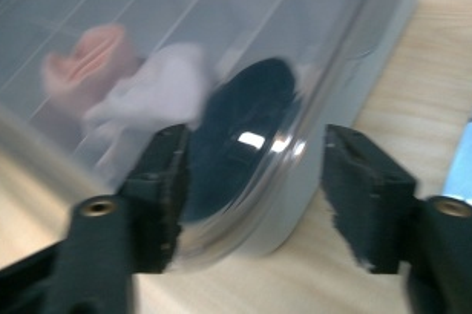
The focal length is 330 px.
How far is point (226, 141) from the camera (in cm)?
12.7
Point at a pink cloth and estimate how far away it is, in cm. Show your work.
Location: (83, 74)
Edges: (49, 99), (127, 35)
Apparent size = √((127 - 49)² + (99 - 35)²) = 101 px
Physical size ≈ 5.8 cm
Distance = focal length · physical size / apparent size = 330 · 5.8 / 101 = 19.0 cm
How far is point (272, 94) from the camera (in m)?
0.13
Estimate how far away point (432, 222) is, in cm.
6.4
